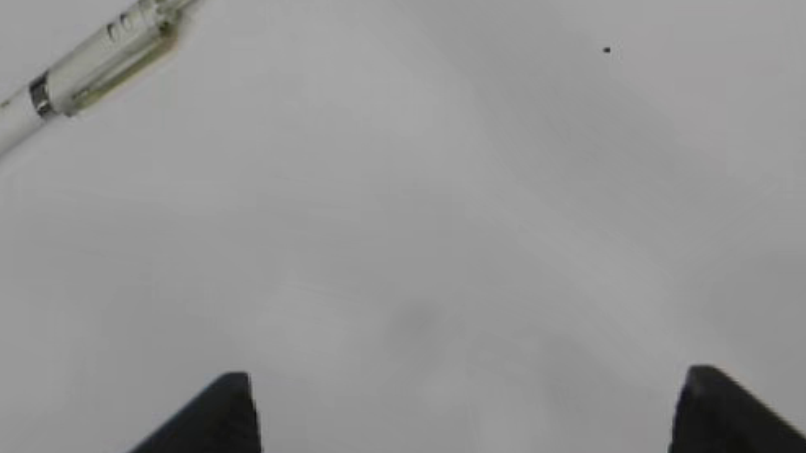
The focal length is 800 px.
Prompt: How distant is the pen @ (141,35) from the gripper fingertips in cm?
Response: 17.5 centimeters

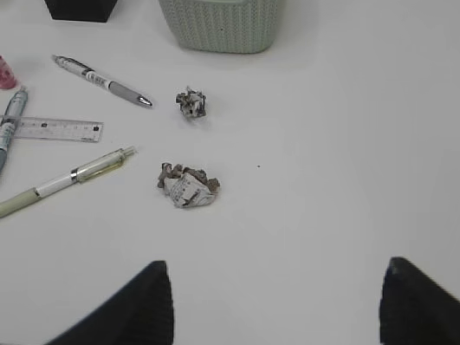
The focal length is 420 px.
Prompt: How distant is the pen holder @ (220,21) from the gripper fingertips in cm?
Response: 41.6 centimeters

